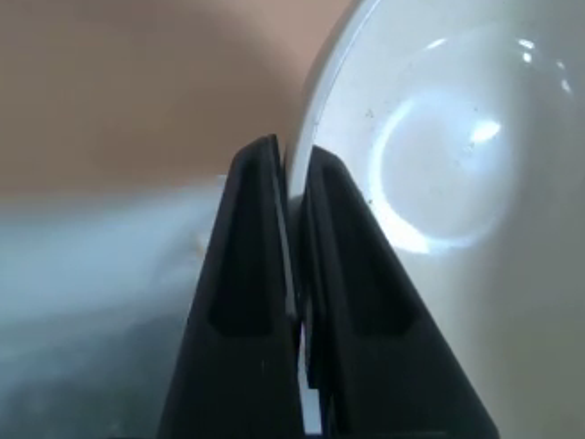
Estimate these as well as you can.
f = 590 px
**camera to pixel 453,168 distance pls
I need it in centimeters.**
The depth is 18.0cm.

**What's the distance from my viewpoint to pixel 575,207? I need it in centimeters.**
The camera is 18.7cm from pixel 575,207.

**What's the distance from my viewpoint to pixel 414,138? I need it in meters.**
Around 0.174m.

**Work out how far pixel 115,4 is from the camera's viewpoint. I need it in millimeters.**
Approximately 211mm.

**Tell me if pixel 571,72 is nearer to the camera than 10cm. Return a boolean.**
false

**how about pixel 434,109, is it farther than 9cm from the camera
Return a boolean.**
true

